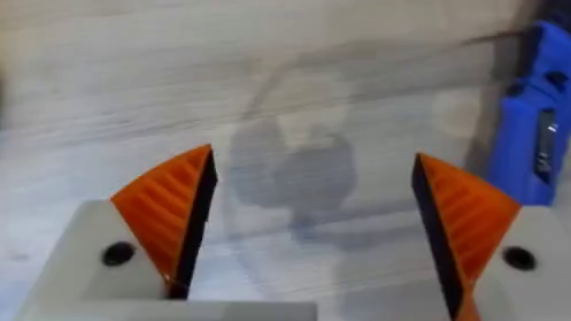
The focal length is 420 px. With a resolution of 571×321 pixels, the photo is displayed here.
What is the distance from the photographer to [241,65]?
0.310m

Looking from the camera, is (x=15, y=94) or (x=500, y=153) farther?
(x=15, y=94)

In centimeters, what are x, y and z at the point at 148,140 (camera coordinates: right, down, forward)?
(-10.1, -1.5, 31.9)

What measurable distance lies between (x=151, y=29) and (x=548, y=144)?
0.287 meters

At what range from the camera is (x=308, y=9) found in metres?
0.305

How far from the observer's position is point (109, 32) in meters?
0.311

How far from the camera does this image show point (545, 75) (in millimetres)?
266

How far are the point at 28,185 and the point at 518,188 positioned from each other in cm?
35.0

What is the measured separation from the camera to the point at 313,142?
1.033ft

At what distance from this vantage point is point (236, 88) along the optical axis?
1.024 feet

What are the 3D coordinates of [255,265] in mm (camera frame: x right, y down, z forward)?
(-23, 80, 328)

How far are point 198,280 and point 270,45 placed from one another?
0.187m

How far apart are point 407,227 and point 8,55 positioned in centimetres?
32.2

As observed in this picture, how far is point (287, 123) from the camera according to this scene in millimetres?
314

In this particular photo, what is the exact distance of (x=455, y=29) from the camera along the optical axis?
30.2 cm

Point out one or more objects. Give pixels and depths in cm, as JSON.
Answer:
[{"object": "blue screwdriver", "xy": [547, 89], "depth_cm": 26.6}]
